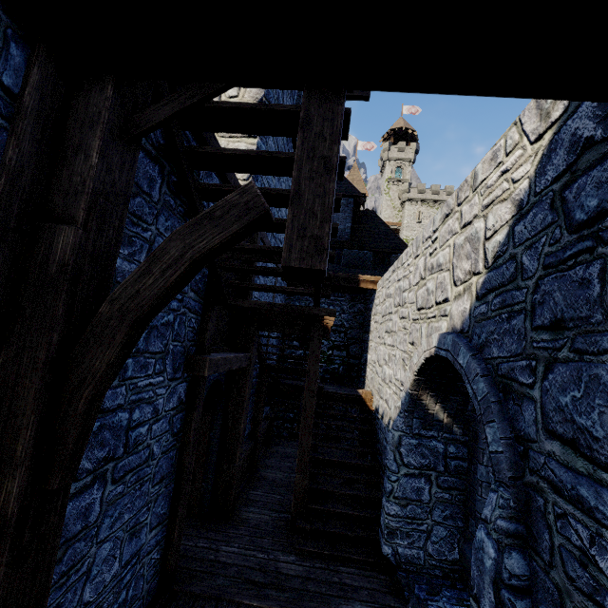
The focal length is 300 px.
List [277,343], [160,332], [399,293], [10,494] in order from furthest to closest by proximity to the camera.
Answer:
1. [277,343]
2. [399,293]
3. [160,332]
4. [10,494]

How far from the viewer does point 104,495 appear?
2.79m

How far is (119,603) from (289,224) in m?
4.32

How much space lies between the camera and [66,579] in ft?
7.97

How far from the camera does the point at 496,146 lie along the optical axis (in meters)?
3.28

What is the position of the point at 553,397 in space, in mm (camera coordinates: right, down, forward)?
(1729, 649, 2107)

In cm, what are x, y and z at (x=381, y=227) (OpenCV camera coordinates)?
(446, -441, 1752)

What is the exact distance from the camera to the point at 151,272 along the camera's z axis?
5.77 feet

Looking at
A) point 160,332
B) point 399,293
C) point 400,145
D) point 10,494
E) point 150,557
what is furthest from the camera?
point 400,145

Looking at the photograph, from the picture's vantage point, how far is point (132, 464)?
3.17 meters

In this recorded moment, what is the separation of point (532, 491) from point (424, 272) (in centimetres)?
373

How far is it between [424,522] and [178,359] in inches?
190

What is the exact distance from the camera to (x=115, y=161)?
6.40 ft

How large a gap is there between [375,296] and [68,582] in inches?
380

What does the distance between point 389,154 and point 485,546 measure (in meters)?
67.6

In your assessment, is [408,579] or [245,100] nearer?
[408,579]

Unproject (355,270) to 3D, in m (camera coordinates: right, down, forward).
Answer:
(2.37, -1.55, 13.94)

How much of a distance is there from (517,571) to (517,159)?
3.37 meters

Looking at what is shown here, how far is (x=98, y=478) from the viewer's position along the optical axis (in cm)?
268

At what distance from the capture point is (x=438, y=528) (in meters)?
5.06

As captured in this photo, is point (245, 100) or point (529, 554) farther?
point (245, 100)

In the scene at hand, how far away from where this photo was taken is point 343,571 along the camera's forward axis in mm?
4941

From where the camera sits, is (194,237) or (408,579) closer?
(194,237)
